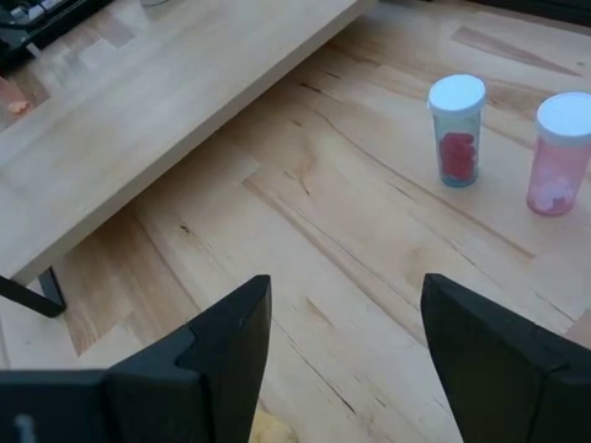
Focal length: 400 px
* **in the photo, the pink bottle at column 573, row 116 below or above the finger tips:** Above.
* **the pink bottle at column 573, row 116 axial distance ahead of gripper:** 7.9 cm.
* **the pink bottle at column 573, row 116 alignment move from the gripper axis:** Right by 10.1 cm / up by 3.8 cm.
